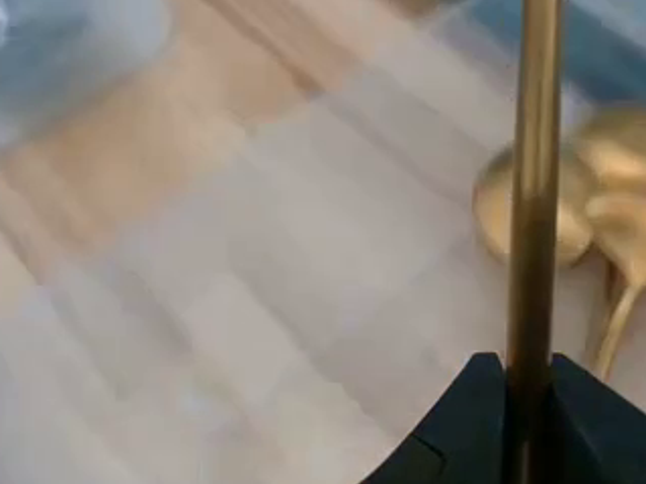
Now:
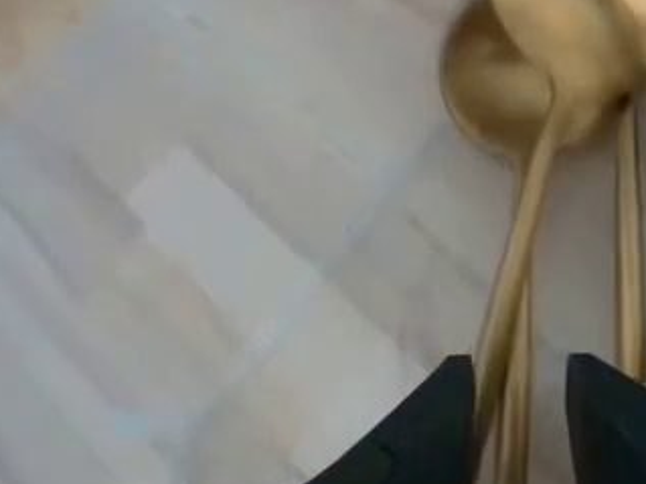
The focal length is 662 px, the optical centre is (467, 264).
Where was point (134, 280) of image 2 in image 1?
[186, 385]
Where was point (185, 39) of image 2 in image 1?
[243, 191]
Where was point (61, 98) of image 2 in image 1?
[129, 227]
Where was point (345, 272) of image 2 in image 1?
[372, 388]
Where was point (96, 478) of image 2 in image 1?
out of view
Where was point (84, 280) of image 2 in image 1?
[139, 382]
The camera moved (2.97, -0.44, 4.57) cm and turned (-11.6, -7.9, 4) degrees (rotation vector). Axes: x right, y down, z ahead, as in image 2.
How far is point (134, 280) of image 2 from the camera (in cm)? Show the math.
In image 1: (186, 385)
Lens distortion: small
Corrected for the turn = (186, 385) rotated by (11.6, 7.9, -4) degrees = (296, 262)
Parallax in x = 296 - 134 = 162 px
Pixels from centre = 296 - 467 = -171 px
Depth = (focal length * move right - pixels from centre * move ahead) / parallax = (662 * 2.97 - (-171) * 4.57) / 162 = (1966.14 - (-781.47)) / 162 = 2747.61 / 162 = 17.0 cm
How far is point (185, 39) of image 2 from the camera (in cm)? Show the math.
In image 1: (243, 191)
Lens distortion: small
Corrected for the turn = (243, 191) rotated by (11.6, 7.9, -4) degrees = (325, 69)
Parallax in x = 325 - 185 = 140 px
Pixels from centre = 325 - 467 = -142 px
Depth = (focal length * move right - pixels from centre * move ahead) / parallax = (662 * 2.97 - (-142) * 4.57) / 140 = (1966.14 - (-648.94)) / 140 = 2615.08 / 140 = 18.7 cm
